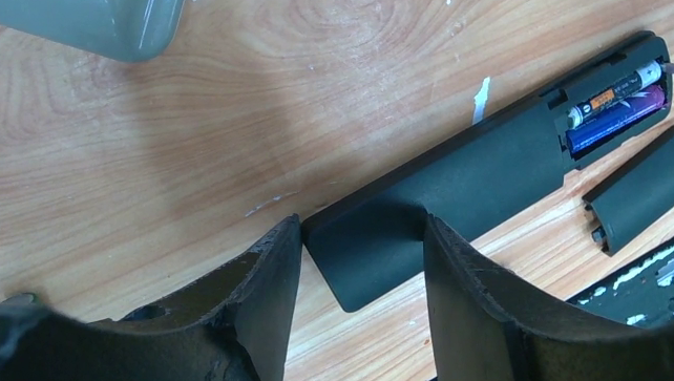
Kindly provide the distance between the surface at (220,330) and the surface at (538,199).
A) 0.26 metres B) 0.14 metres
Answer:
B
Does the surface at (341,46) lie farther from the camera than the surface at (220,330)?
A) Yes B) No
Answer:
A
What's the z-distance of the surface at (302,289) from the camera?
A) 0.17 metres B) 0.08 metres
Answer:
A
